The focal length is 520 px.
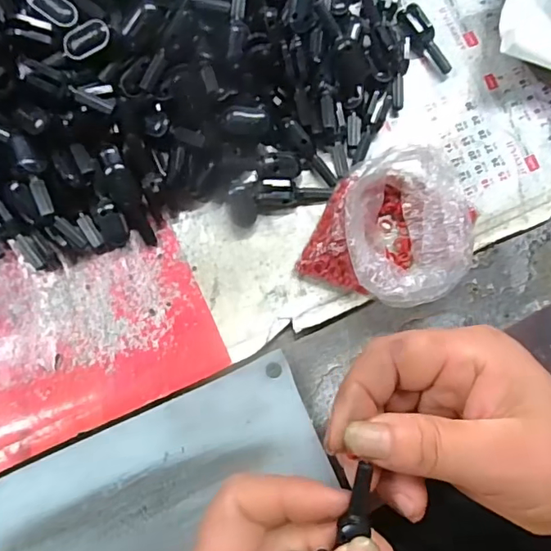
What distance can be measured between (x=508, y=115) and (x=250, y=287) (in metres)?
0.180

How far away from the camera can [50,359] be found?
10.57 inches

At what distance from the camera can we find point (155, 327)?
273 mm

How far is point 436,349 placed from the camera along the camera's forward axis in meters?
0.189

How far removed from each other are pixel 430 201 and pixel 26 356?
22.0 centimetres

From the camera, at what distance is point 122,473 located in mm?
254

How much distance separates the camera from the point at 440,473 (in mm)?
176

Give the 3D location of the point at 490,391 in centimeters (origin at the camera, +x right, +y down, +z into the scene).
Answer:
(8.0, 4.3, 18.6)

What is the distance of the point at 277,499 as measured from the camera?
186 millimetres

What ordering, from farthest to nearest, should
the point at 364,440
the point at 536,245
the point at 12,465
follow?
the point at 536,245 > the point at 12,465 > the point at 364,440

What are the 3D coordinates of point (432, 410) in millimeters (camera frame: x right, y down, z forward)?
(65, 56, 207)

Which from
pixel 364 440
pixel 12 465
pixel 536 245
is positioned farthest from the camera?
pixel 536 245

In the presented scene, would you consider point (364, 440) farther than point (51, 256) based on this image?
No

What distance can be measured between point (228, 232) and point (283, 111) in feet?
0.232

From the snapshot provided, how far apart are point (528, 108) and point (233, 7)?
175 millimetres

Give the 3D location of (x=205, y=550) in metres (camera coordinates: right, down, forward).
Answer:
(-0.025, 0.098, 0.185)

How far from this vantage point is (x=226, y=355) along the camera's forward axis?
0.268m

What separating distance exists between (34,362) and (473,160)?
25.7cm

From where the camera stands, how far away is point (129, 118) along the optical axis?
10.34 inches

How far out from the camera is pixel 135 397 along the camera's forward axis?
10.42 inches

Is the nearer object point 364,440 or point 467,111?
point 364,440

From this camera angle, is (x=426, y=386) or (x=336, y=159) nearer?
(x=426, y=386)
